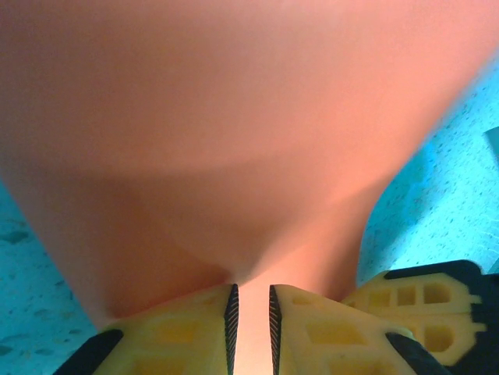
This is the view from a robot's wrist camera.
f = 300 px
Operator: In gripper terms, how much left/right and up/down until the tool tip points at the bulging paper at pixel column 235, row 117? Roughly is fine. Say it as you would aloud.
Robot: Left by zero centimetres, then up by five centimetres.
